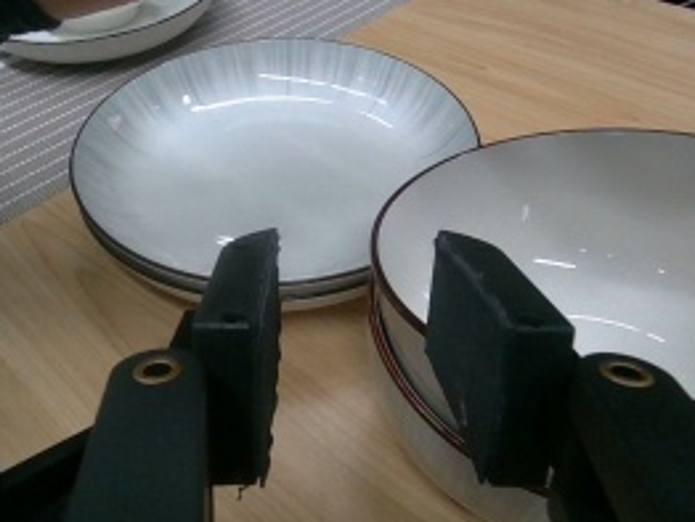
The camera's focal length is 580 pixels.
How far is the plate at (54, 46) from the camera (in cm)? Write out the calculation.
Actual size: about 12.1 cm
Edge pixels: (29, 59), (207, 5)
Apparent size = sqrt((207 - 29)^2 + (59 - 5)^2) = 186 px
Distance from the camera = focal length * actual size / apparent size = 580 * 12.1 / 186 = 37.7 cm
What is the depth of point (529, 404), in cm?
7.5
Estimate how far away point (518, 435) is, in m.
0.076
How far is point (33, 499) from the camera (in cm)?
6.4
